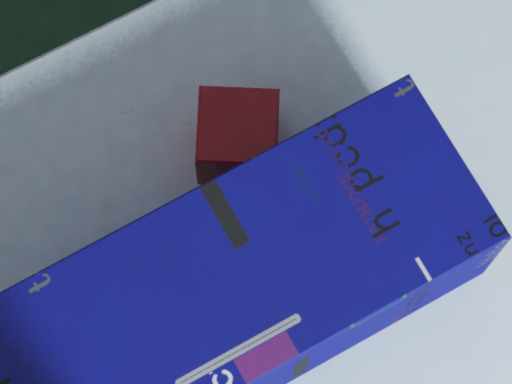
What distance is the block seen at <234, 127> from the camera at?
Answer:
56.8 cm.
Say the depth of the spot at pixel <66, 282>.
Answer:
51.7 cm.
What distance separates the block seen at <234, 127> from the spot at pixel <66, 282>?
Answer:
10.2 cm.
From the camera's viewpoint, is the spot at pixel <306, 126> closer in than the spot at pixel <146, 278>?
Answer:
No.
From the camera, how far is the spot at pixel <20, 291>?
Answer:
51.5 cm.
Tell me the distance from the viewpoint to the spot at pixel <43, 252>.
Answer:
58.9 cm.
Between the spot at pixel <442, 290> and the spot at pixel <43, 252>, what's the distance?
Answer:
17.2 cm.
